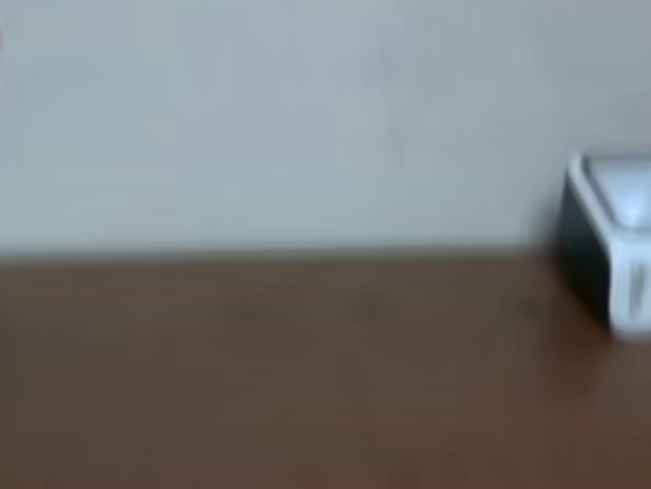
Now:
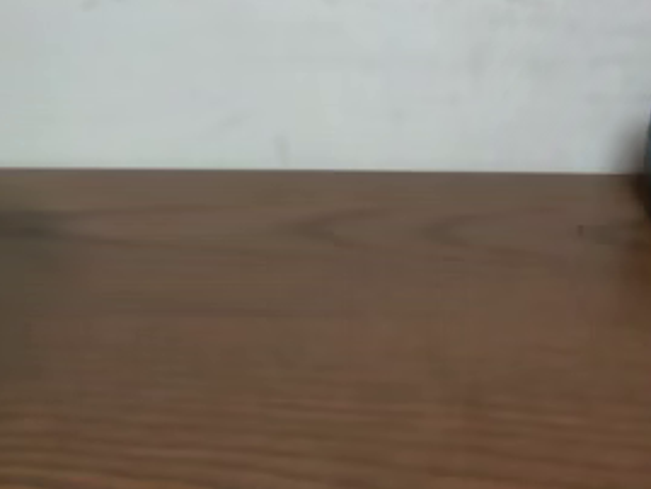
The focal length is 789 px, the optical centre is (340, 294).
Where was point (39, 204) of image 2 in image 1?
out of view
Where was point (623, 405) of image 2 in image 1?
[547, 477]
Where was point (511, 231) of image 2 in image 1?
[436, 306]
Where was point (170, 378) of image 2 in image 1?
[100, 470]
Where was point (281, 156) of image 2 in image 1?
[210, 236]
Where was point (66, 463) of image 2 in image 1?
out of view
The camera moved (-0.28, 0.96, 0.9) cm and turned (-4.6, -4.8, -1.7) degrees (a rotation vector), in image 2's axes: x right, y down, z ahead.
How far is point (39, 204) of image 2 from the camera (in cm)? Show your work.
Match in image 1: out of view, so can't triangulate
Depth by eye ~ 58.4 cm
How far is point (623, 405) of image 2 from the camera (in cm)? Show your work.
Match in image 1: (547, 477)
Lens distortion: small
With the camera's turn undone = (547, 477) rotated by (4.6, 4.8, 1.7) degrees = (611, 422)
Shift in y = 422 - 405 = 17 px
Pixels from centre = 422 - 294 = 128 px
Depth = (focal length * move down - pixels from centre * move ahead) / shift = (789 * 0.96 - 128 * 0.9) / 17 = (757.44 - 115.2) / 17 = 642.24 / 17 = 37.8 cm
